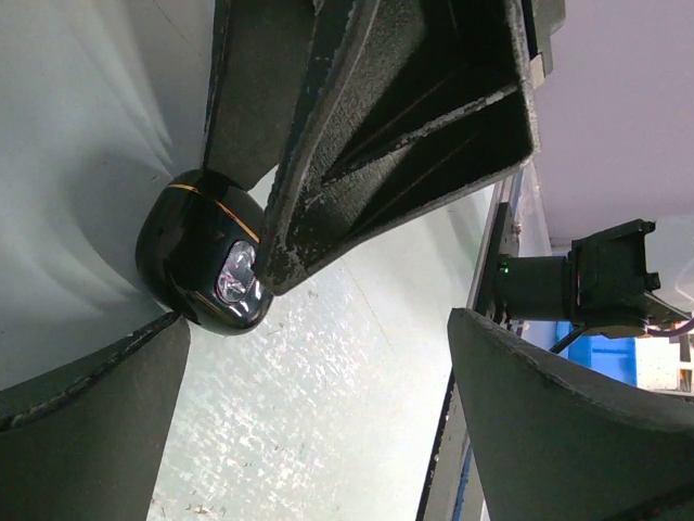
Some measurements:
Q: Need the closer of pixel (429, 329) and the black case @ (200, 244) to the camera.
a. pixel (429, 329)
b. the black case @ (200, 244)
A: b
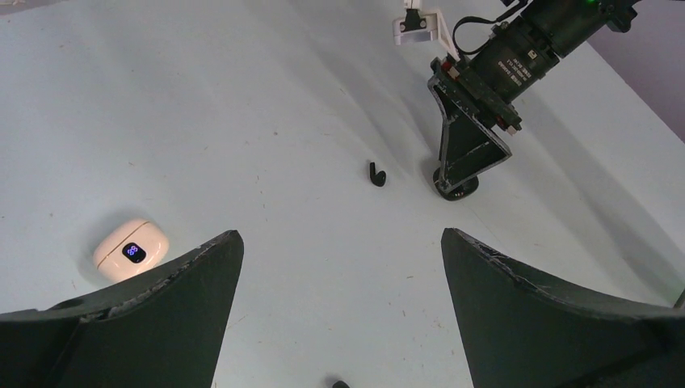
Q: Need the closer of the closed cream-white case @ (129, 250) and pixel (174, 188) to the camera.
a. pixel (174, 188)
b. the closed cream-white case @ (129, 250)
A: b
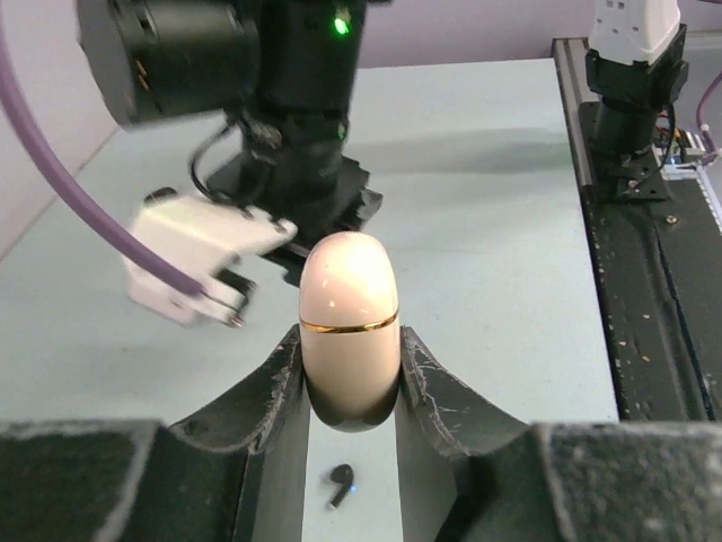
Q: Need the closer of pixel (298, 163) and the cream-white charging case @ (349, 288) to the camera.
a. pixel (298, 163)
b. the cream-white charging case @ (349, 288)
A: b
